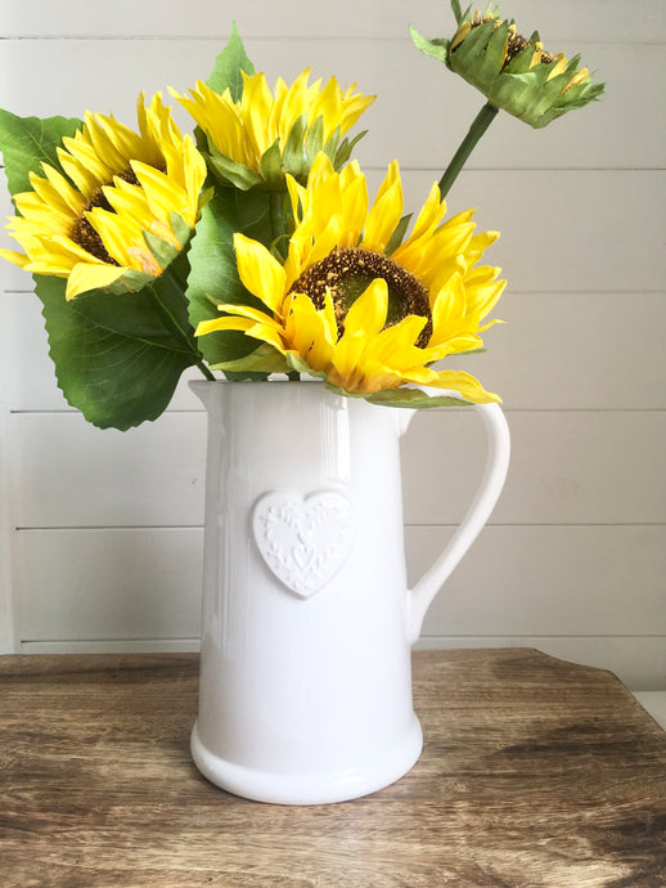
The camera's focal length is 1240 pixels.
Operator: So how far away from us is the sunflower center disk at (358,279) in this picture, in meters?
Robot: Roughly 0.651 m
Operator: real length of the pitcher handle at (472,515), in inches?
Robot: Roughly 5.7 in
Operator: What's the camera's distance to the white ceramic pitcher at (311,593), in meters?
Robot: Roughly 0.680 m
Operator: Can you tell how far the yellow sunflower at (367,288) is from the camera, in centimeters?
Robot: Roughly 62.3 cm
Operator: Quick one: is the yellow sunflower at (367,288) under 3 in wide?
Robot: No
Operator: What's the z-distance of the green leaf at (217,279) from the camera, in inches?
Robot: Roughly 25.6 in
